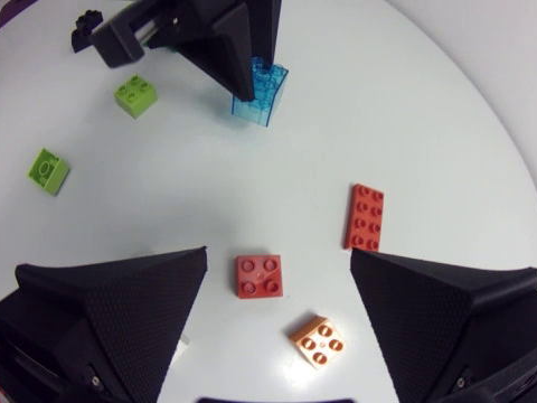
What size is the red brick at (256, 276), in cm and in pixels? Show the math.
True span ≈ 3.2 cm
Opposite edges: (235, 278), (281, 274)
Span in the image = sqrt((281 - 235)^2 + (278 - 274)^2) = 46 px
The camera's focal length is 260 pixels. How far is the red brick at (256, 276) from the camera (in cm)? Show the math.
Distance = focal length * true span / span in the image = 260 * 3.2 / 46 = 18.1 cm
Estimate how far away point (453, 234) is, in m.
0.256
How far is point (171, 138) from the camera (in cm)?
21.2
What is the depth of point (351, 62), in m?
0.315
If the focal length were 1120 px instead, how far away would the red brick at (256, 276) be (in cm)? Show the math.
Distance = focal length * true span / span in the image = 1120 * 3.2 / 46 = 77.9 cm
